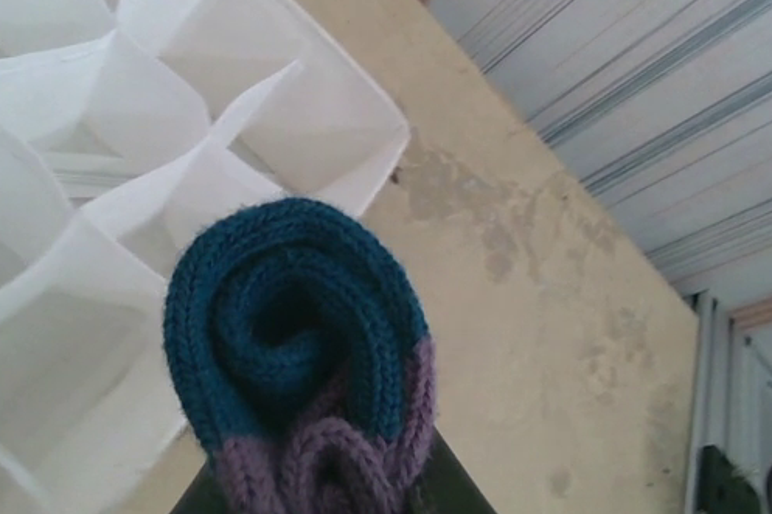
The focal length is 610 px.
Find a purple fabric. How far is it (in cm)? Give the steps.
Location: (316, 496)
Opposite edges: (216, 463), (423, 463)
Apparent size = 423 - 216 = 207 px
Actual size ≈ 2.2 cm
Distance from the camera = focal length × actual size / apparent size = 610 × 2.2 / 207 = 6.5 cm
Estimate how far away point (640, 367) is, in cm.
54.0
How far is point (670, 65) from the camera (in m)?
0.588
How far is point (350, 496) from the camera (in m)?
0.064
